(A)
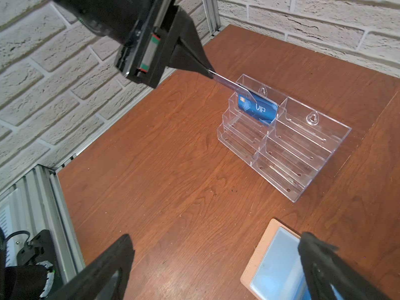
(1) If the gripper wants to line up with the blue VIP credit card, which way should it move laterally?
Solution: right
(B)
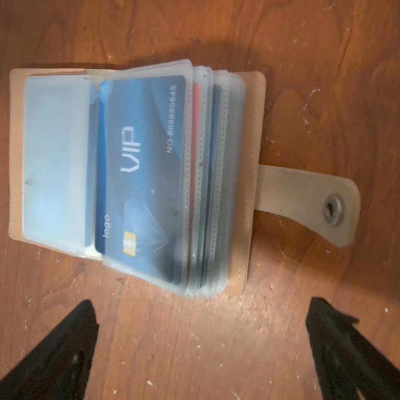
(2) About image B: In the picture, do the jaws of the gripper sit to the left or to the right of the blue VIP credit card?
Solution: right
